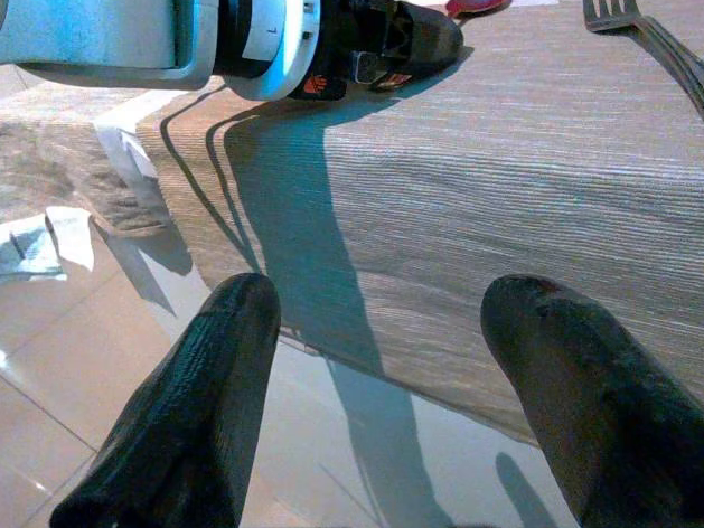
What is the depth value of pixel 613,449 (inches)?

2.5 in

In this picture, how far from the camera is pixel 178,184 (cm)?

25.9 cm

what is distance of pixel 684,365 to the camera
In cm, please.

15.6 cm

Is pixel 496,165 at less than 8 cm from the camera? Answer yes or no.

No

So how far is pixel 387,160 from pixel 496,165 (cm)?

4.2 cm

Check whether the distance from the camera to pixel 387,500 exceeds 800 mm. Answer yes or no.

No

